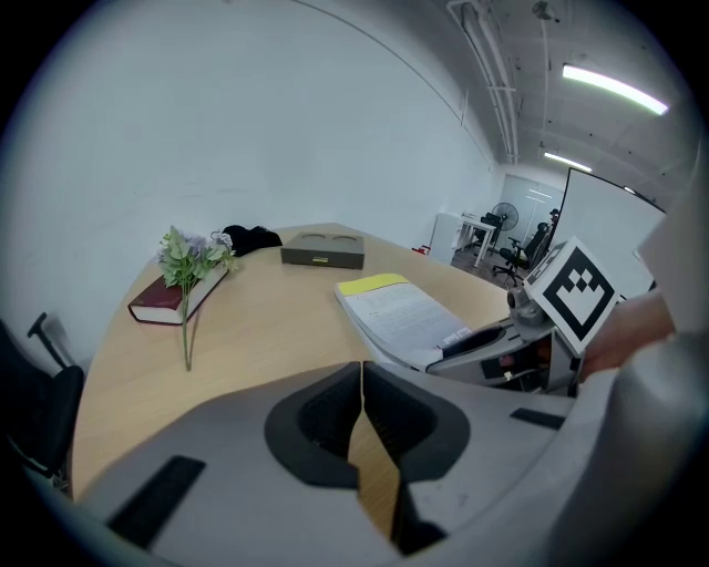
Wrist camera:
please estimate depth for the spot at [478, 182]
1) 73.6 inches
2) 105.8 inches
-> 2
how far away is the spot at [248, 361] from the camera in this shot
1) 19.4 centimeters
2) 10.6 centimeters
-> 1
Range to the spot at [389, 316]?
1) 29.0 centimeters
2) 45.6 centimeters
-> 1
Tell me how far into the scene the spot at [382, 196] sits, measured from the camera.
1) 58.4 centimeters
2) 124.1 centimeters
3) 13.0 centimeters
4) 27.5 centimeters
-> 2
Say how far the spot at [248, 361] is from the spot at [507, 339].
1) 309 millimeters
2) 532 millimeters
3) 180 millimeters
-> 1
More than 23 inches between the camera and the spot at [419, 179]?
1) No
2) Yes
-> 2
